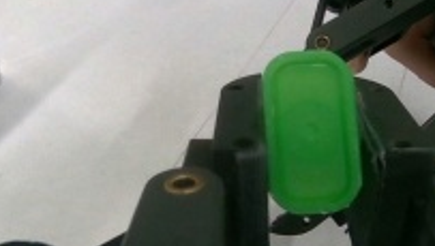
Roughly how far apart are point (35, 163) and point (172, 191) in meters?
0.134

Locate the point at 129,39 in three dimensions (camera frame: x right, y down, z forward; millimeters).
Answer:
(-45, -44, 258)

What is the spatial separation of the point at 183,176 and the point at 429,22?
0.146 metres

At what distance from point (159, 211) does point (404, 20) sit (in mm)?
111

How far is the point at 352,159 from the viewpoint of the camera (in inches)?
3.62

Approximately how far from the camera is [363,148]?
94mm

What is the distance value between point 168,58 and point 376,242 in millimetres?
188

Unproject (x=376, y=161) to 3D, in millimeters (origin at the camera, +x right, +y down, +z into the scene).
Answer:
(31, 7, 86)

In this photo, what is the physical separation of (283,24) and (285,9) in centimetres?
1.7

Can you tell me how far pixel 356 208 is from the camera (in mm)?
96

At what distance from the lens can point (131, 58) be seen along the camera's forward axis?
24.9cm

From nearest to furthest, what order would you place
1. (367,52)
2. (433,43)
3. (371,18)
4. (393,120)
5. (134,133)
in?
(393,120) < (371,18) < (367,52) < (433,43) < (134,133)

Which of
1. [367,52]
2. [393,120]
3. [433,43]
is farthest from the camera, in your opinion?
[433,43]

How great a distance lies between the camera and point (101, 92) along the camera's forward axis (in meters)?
0.229

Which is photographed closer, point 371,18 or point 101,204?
point 371,18

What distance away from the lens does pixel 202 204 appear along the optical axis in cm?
7.5

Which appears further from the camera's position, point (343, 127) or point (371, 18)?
point (371, 18)

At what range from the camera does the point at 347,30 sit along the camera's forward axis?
0.476 feet

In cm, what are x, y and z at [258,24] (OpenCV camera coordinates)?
(2.7, -6.2, 30.0)

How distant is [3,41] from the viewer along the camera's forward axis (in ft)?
0.766

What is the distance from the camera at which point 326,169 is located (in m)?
0.093

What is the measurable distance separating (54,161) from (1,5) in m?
0.098

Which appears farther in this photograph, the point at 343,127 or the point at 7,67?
the point at 7,67
